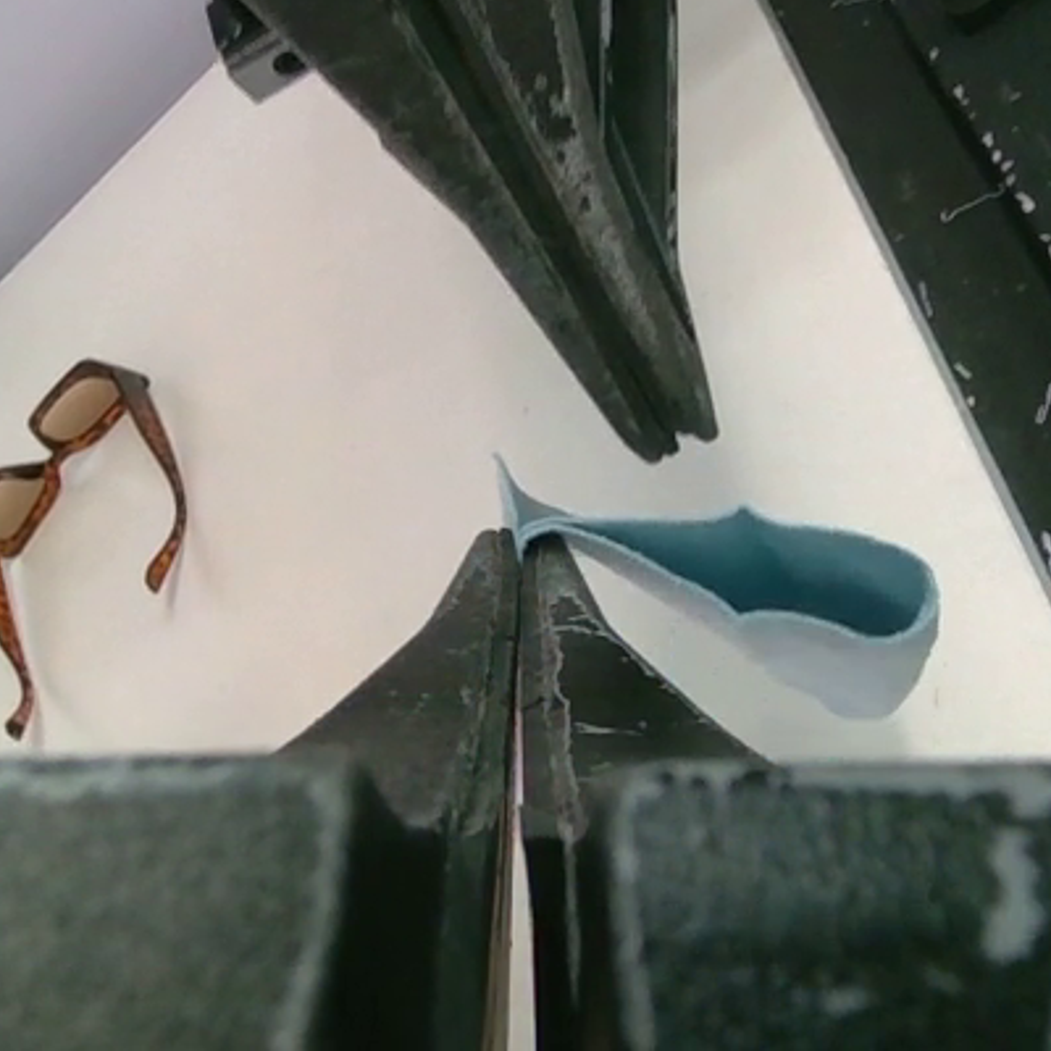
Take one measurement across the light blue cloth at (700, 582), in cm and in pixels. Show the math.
True size ≈ 5.2 cm
Edge pixels: (508, 527), (930, 648)
Size in the image = √((930 − 508)² + (648 − 527)²) = 439 px
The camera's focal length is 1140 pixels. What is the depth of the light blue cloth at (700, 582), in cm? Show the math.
Distance from the camera = focal length × true size / size in the image = 1140 × 5.2 / 439 = 13.5 cm
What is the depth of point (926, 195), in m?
0.36
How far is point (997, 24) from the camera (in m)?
0.34
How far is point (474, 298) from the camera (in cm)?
45.9
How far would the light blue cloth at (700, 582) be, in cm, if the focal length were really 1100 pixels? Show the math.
Distance from the camera = focal length × true size / size in the image = 1100 × 5.2 / 439 = 13.0 cm
